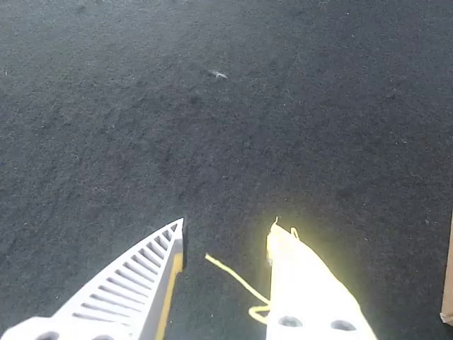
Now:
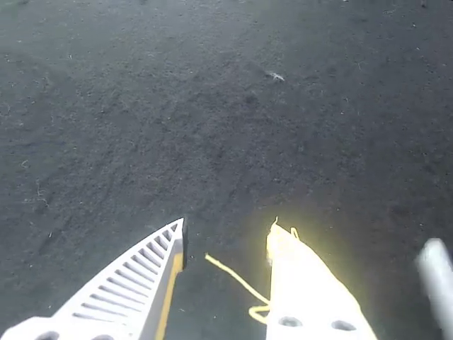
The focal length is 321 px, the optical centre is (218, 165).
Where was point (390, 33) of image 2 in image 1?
[326, 23]
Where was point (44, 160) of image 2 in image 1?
out of view
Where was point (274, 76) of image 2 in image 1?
[217, 75]
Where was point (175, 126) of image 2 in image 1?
[120, 134]
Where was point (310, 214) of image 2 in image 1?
[259, 207]
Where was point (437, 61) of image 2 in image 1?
[371, 46]
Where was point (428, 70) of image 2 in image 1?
[364, 55]
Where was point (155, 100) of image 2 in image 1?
[98, 109]
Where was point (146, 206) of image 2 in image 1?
[95, 219]
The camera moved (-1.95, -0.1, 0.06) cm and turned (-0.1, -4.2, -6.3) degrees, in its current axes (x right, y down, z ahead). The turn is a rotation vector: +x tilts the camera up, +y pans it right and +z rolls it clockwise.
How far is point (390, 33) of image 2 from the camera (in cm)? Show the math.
In image 1: (326, 23)
Lens distortion: small
Corrected for the turn = (326, 23) rotated by (0.1, 4.2, 6.3) degrees = (369, 32)
Shift in x = 369 - 390 = -21 px
Pixels from centre = 369 - 218 = 151 px
Depth = (focal length · move right - pixels from centre · move ahead) / shift = (321 · (-1.95) - 151 · 0.06) / (-21) = (-625.95 - 9.06) / (-21) = -635.01 / (-21) = 30.2 cm
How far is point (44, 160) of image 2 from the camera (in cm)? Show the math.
In image 1: out of view, so can't triangulate
Depth by eye ≈ 22.9 cm
